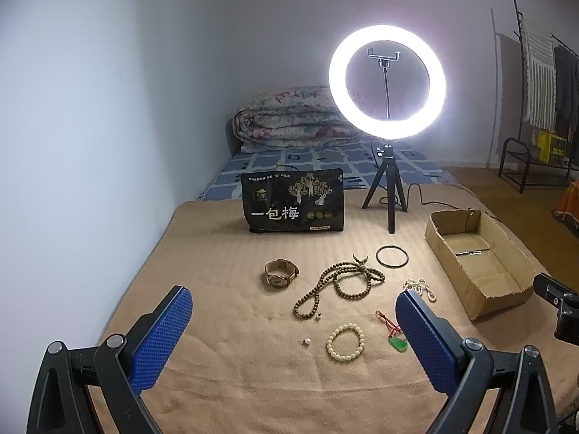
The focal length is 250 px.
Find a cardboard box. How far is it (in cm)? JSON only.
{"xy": [491, 275], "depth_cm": 36.8}
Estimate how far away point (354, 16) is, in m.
1.225
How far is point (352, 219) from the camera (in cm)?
61.6
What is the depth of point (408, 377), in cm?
25.8
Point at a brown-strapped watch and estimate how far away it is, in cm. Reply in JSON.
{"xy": [278, 280], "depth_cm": 43.9}
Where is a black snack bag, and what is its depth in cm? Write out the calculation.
Pixel: (278, 201)
Opposite edges: (242, 202), (343, 199)
Size in pixels = sqrt((343 - 242)**2 + (202 - 199)**2) = 101 px
True size ~ 23.6 cm
Depth = focal length * true size / size in pixels = 250 * 23.6 / 101 = 58.4 cm
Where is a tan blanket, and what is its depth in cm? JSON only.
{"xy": [238, 396], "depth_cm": 26.4}
